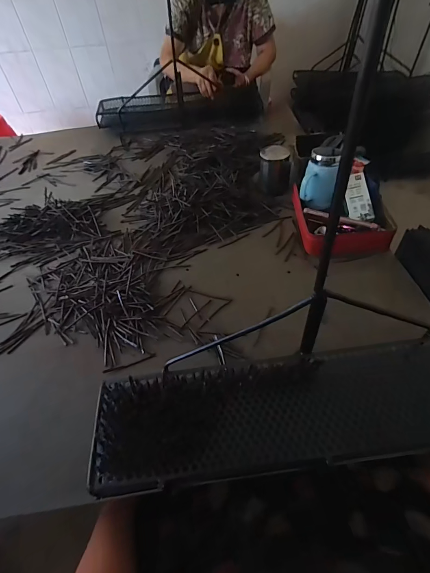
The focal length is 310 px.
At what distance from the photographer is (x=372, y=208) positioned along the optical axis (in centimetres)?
73.0

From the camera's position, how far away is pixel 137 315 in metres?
0.627

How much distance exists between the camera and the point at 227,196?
82.7 cm

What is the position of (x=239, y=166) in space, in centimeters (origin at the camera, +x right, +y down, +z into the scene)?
(7.5, -37.5, 96.1)

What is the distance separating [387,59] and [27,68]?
1.841 metres

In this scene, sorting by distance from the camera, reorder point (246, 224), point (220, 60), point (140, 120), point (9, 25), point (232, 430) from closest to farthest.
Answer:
1. point (232, 430)
2. point (246, 224)
3. point (140, 120)
4. point (220, 60)
5. point (9, 25)

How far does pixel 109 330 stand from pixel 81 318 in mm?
75

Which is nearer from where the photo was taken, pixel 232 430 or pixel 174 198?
pixel 232 430

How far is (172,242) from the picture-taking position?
761mm

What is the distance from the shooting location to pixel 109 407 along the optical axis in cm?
43.8

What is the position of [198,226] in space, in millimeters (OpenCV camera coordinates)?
(-42, -151, 778)

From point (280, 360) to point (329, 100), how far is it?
173.6 centimetres

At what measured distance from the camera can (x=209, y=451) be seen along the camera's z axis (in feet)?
1.344

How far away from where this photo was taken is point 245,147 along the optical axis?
3.280ft

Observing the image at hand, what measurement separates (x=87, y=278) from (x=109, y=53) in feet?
4.850

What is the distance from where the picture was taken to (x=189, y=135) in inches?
42.97

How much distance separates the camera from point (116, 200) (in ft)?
2.965

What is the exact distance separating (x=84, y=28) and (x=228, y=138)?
3.682ft

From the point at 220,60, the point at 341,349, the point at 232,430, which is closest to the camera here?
the point at 232,430

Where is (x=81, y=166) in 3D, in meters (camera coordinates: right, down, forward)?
(-0.445, -0.400, 1.034)

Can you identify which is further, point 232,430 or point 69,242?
point 69,242

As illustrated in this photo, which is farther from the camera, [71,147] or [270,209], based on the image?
[71,147]

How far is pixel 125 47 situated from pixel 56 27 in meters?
0.329
